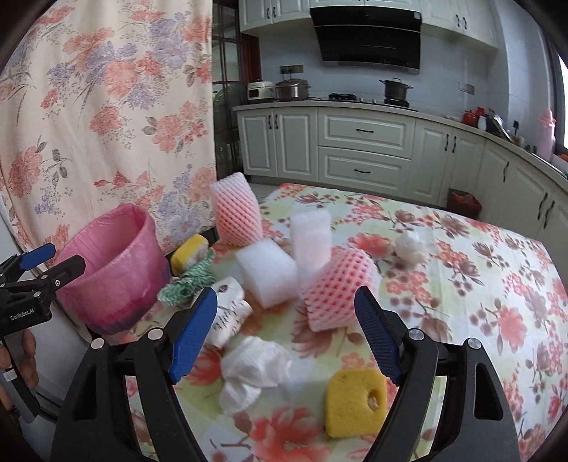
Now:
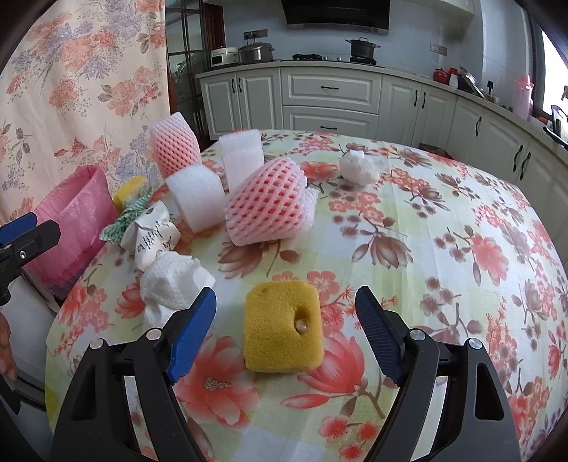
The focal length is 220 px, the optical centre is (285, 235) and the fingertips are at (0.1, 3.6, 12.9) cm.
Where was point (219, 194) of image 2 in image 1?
[291, 274]
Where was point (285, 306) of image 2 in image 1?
[362, 389]
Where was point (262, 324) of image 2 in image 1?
[344, 404]
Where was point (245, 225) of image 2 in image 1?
[325, 311]
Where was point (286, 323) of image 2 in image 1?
[362, 403]
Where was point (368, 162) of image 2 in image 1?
[422, 244]
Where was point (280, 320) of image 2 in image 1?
[358, 401]
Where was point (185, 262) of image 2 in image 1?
[273, 351]
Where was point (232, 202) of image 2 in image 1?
[313, 289]
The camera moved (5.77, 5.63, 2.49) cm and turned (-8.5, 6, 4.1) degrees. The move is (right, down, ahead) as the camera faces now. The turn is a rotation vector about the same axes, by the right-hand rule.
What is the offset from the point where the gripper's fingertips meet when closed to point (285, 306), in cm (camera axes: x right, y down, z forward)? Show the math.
In image 1: (362, 389)
Lens distortion: too large to triangulate
Depth by eye ≈ 14.5 cm
Right of the camera ≈ 0.1 cm
Down from the camera ≈ 4.9 cm
From the fingertips = (right, down, depth) - fingertips = (0.1, 4.9, 14.5) - (0.1, 3.6, 12.9) = (0.0, 1.3, 1.6) cm
If I closed now, would that point be between the fingertips? maybe
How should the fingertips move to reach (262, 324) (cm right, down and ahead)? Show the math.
In image 1: (344, 404)
Lens distortion: too large to triangulate
Depth by eye ≈ 13.6 cm
Right of the camera ≈ -1.5 cm
Down from the camera ≈ 5.9 cm
From the fingertips = (right, down, depth) - fingertips = (-1.5, 5.9, 13.6) - (0.1, 3.6, 12.9) = (-1.6, 2.3, 0.7) cm
If I closed now, would that point be between the fingertips? no
